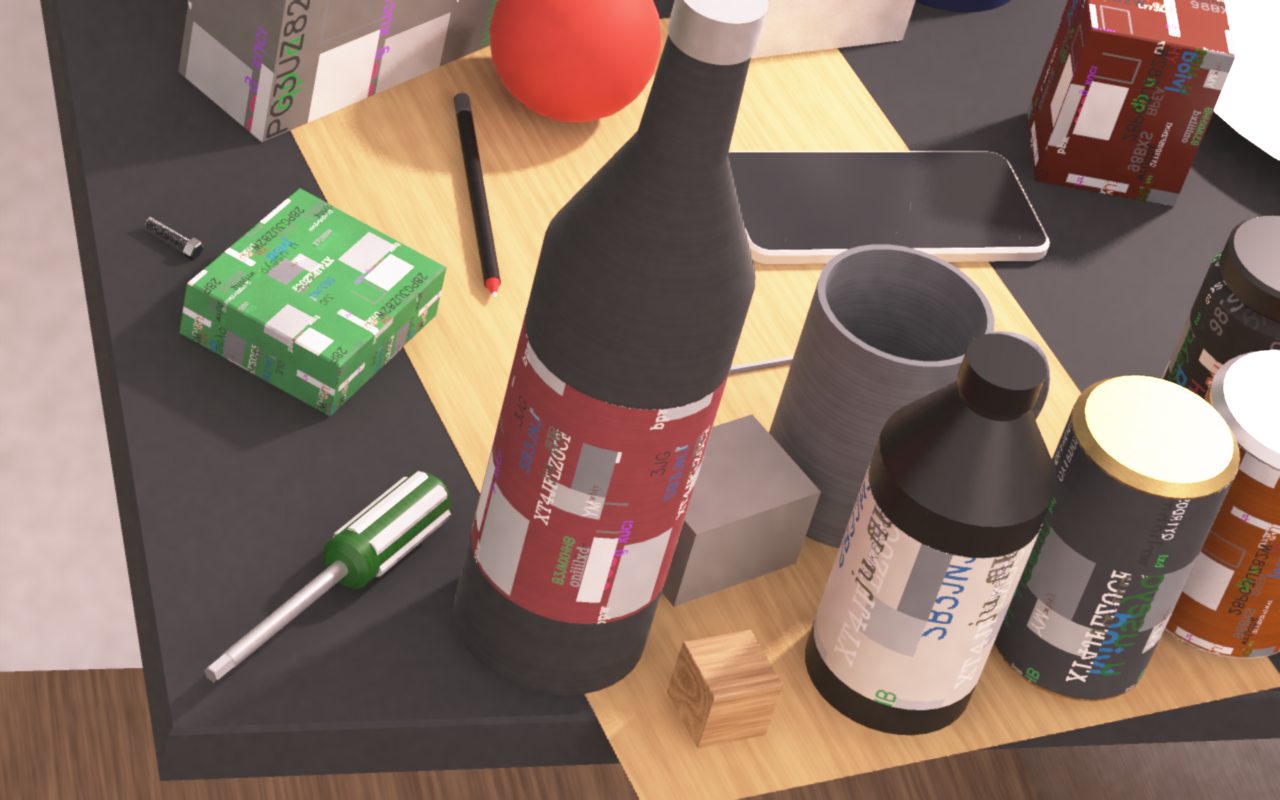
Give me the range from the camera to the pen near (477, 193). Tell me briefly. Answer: Measured from the camera, the pen near (477, 193) is 143 centimeters away.
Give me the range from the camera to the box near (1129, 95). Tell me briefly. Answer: Measured from the camera, the box near (1129, 95) is 150 centimeters away.
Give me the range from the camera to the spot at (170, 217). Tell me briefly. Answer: Measured from the camera, the spot at (170, 217) is 139 centimeters away.
